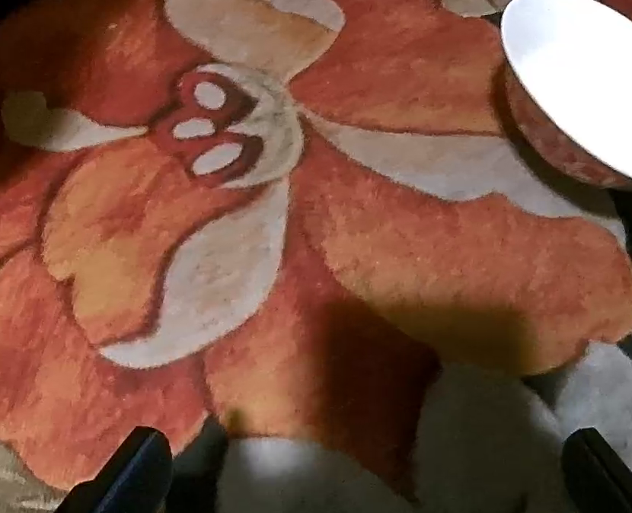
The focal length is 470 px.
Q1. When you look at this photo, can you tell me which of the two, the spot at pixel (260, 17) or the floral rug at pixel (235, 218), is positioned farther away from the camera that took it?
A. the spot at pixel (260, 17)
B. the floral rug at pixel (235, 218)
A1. A. the spot at pixel (260, 17)

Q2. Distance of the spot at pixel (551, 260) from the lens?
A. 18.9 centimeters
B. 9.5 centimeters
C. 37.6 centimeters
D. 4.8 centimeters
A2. A. 18.9 centimeters

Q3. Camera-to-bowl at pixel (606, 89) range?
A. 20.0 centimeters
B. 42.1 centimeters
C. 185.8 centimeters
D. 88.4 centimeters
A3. A. 20.0 centimeters

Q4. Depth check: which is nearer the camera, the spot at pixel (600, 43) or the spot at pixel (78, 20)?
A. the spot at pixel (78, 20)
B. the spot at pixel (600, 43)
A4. B. the spot at pixel (600, 43)

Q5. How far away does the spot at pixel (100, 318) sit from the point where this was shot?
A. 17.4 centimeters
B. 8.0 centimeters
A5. A. 17.4 centimeters

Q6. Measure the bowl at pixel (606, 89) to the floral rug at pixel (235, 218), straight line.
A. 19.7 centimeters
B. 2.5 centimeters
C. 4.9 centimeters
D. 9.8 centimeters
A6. A. 19.7 centimeters

